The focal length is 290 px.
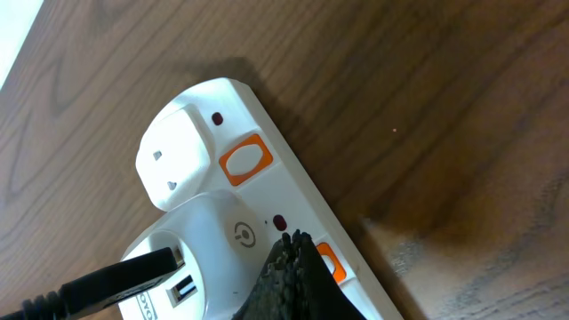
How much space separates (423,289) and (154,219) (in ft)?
0.53

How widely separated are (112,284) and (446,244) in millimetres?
113

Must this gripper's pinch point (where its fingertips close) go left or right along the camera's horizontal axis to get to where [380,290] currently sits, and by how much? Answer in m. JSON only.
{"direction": "right", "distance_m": 0.040}

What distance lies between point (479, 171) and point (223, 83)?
0.365 ft

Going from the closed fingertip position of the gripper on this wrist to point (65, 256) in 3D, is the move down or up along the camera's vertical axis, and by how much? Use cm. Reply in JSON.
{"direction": "down", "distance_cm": 5.0}

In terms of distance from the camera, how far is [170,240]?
0.10 meters

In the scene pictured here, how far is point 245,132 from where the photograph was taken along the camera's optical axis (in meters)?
0.13

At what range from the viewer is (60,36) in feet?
0.81

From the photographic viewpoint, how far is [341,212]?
0.13m

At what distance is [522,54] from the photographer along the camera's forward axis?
0.10 meters

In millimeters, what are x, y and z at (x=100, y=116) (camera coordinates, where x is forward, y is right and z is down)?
(219, -139, -33)

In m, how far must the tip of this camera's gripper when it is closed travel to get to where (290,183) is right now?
0.04

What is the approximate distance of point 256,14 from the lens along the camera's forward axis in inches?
5.86

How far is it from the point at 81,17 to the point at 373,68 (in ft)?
0.79

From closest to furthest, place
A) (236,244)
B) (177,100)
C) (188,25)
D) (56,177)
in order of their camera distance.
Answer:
(236,244) < (177,100) < (188,25) < (56,177)

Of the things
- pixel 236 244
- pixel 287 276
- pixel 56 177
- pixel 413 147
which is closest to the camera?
pixel 287 276

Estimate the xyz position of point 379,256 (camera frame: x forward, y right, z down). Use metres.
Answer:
(0.121, 0.041, 0.041)

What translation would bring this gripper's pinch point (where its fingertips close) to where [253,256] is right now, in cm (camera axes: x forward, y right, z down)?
(0.0, -0.9, -0.3)

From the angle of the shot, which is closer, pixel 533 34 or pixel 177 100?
pixel 533 34

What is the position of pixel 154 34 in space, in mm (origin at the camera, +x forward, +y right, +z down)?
(188, -84, -82)

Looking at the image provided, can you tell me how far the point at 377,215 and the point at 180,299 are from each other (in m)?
0.08

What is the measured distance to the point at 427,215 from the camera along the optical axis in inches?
4.40

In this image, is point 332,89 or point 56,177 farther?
point 56,177

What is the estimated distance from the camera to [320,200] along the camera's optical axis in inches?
5.02

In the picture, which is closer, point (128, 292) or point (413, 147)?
point (128, 292)

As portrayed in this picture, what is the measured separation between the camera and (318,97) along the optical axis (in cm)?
13.3

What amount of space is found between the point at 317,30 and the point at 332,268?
10.4 centimetres
